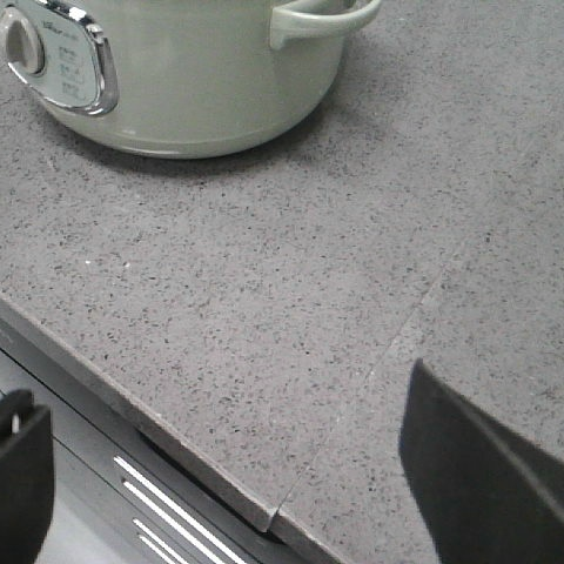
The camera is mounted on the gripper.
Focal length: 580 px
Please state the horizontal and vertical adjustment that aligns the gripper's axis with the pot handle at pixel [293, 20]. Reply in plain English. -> The in-plane displacement from the gripper axis to the pot handle at pixel [293, 20] amounts to 38 millimeters to the right and 86 millimeters up.
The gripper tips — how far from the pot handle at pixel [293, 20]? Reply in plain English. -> The Euclidean distance from the gripper fingertips to the pot handle at pixel [293, 20] is 259 millimeters.
